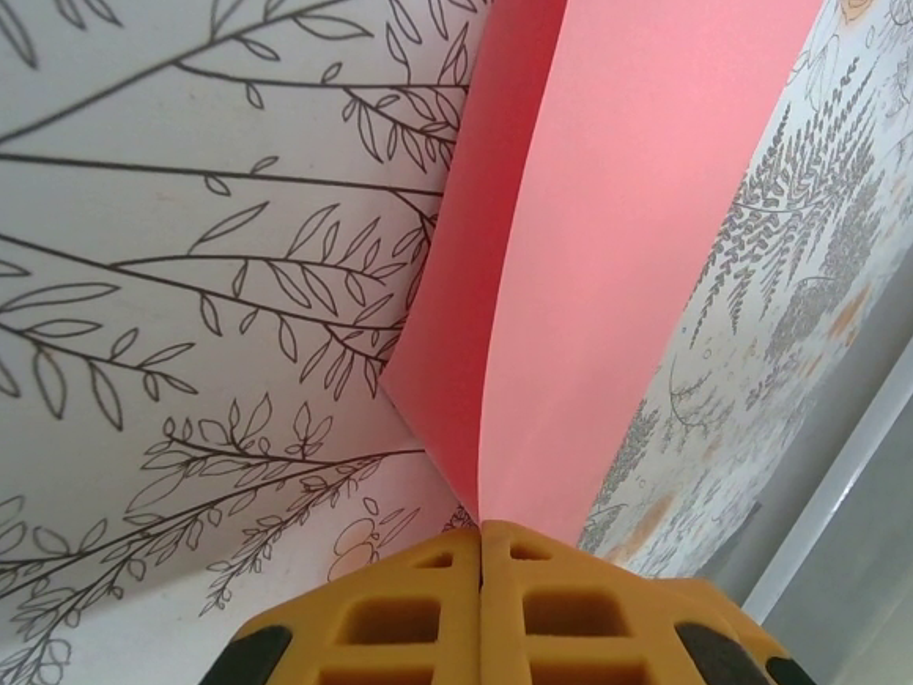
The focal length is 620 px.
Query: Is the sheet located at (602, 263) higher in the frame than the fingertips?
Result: Yes.
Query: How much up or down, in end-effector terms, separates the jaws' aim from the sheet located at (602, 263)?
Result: 3.1 cm up.
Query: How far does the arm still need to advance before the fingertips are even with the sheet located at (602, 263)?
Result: 4.4 cm.
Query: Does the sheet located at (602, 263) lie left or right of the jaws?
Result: Right.
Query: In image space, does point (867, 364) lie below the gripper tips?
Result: No.
